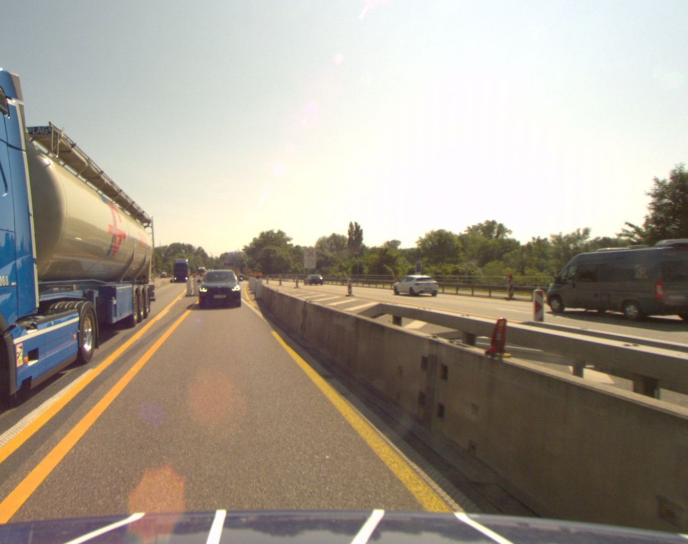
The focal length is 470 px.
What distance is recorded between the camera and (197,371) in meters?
7.52

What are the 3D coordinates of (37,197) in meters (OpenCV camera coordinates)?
(-4.35, -1.07, 5.81)

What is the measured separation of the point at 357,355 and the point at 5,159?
5.09 metres

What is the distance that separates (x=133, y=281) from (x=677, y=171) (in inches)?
1021

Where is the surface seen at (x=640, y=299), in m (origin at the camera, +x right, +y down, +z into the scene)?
(9.16, 0.90, 18.16)

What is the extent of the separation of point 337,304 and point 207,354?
18101 mm

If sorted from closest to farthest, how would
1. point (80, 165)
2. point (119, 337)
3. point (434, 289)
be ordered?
1. point (80, 165)
2. point (119, 337)
3. point (434, 289)

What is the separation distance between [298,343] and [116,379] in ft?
14.8

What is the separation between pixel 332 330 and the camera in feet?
26.1

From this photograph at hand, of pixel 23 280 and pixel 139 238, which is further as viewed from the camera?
pixel 139 238

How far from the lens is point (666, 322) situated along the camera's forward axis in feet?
57.2

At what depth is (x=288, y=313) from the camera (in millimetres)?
12695

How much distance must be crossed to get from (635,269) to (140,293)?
1621 cm

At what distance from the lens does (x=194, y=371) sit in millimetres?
7471

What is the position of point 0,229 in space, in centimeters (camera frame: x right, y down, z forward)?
(-366, -47, 427)

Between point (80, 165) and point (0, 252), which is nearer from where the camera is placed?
point (0, 252)

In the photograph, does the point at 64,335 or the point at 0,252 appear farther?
the point at 64,335

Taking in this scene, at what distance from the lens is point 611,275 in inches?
761

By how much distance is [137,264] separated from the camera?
44.2 ft

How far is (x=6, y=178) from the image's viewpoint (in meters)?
4.44

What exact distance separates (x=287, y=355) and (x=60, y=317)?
14.1 feet

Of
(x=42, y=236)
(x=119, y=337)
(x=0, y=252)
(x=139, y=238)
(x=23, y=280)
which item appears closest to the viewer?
(x=0, y=252)

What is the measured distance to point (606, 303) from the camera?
64.3 ft
